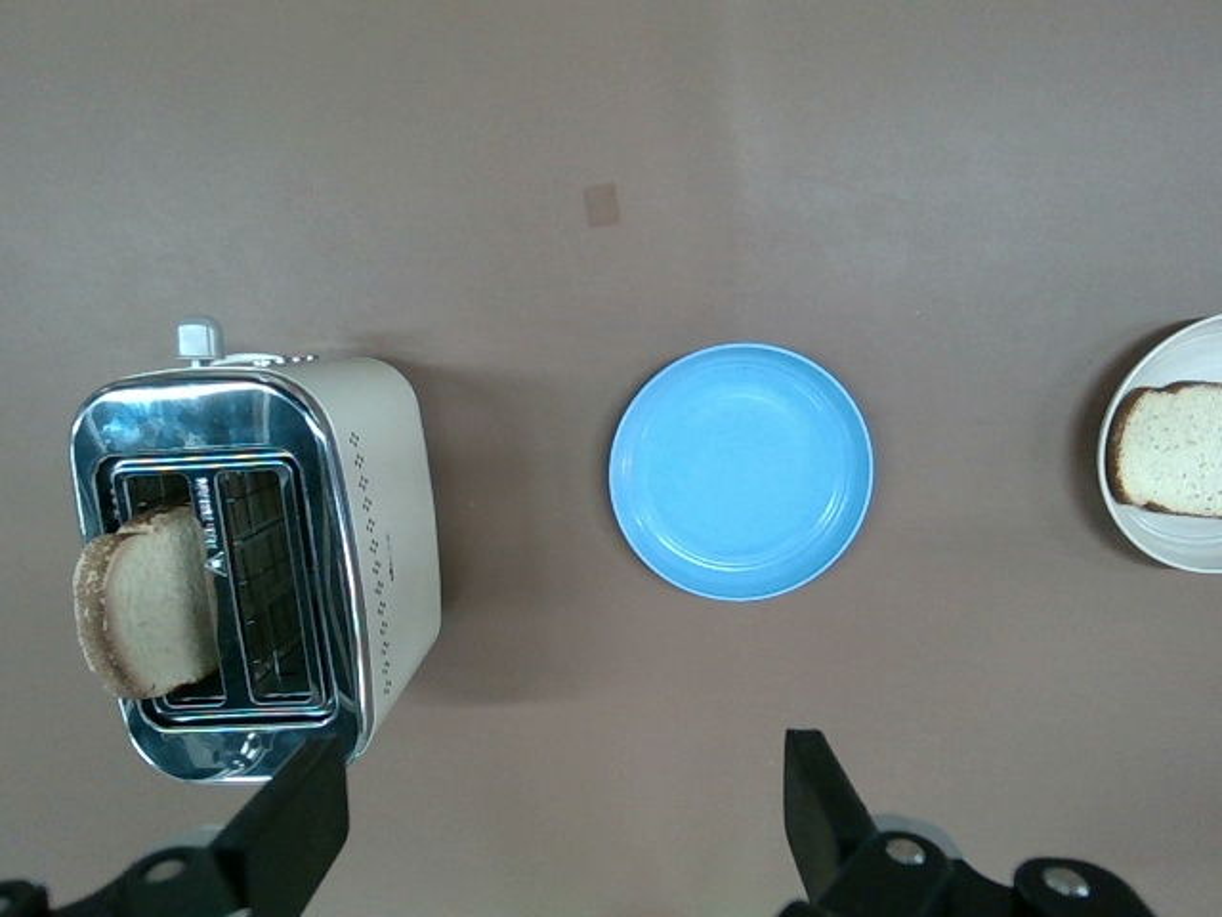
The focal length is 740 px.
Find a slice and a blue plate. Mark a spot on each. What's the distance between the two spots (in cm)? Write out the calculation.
Slice: at (142, 583), depth ≈ 39.3 cm
Blue plate: at (739, 449), depth ≈ 57.1 cm
Gap across the image ≈ 35.7 cm
Depth gap = 57.1 - 39.3 = 17.8 cm
Straight-line distance = √(gap across the image² + depth gap²) = √(35.7² + 17.8²) = 39.9 cm
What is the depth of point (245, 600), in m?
0.427
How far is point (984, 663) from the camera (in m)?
0.608
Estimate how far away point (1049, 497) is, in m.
0.581
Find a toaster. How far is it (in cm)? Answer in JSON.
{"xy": [294, 457], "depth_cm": 40.1}
